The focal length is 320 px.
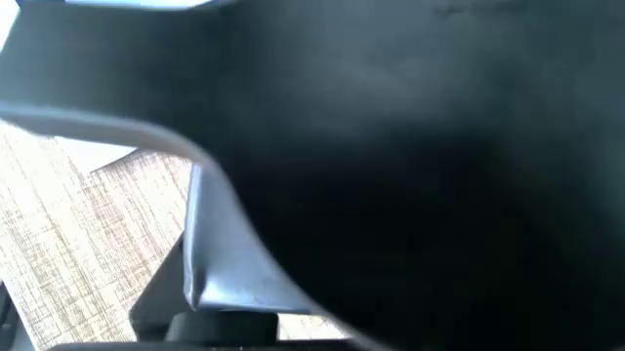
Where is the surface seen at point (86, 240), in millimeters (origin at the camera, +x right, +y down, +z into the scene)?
(-93, 27, 129)

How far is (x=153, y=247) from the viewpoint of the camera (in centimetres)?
13.7

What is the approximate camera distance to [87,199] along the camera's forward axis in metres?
0.13

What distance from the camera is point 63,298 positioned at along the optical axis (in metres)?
0.12

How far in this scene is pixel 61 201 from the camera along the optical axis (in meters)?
0.13

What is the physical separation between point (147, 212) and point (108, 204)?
0.02m

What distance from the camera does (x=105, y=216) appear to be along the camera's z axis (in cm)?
13.4

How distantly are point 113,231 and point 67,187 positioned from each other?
26mm

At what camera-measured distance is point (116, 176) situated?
0.14m

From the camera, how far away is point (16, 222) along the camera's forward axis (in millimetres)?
124

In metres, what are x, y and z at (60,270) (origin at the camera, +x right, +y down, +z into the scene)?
(-0.100, 0.038, 0.124)

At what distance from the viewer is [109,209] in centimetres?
13.5

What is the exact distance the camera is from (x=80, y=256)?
128 mm

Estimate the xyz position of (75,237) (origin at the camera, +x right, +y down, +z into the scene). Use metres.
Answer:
(-0.097, 0.026, 0.128)

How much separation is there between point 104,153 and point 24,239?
4.4cm
